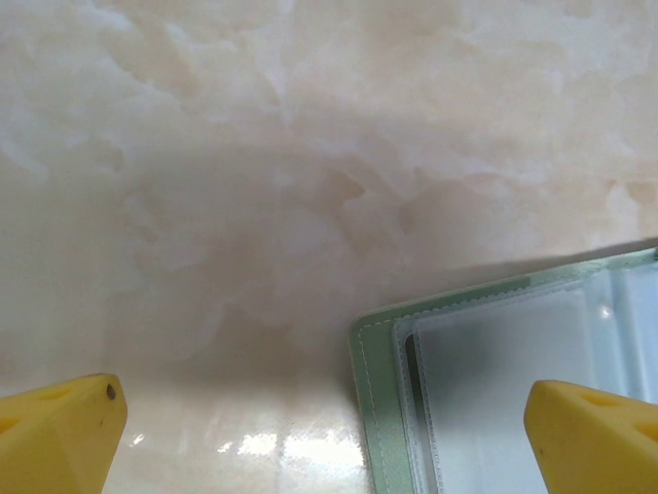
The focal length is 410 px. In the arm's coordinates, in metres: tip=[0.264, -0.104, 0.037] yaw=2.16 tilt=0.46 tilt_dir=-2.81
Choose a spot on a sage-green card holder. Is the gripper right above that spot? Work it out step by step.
Sage-green card holder: at (448, 364)
Spot straight below the gripper: (313, 364)
Offset right in the image ≈ 0.040 m
Offset up in the image ≈ 0.001 m
Image right, in the arm's axes = (cos(yaw), sin(yaw)) = (cos(2.16), sin(2.16)) = (-0.556, 0.831)
Image up, in the arm's axes = (-sin(yaw), cos(yaw)) = (-0.831, -0.556)
Move = offset right * image right + offset up * image up = 0.040 * (-0.556, 0.831) + 0.001 * (-0.831, -0.556) = (-0.023, 0.033) m
Goal = tip + move = (0.264, -0.104) + (-0.023, 0.033) = (0.241, -0.071) m
Distance to move = sqrt((-0.023)^2 + 0.033^2) = 0.040 m
Lined up (within 0.02 m)? 0.040 >= 0.02, so no
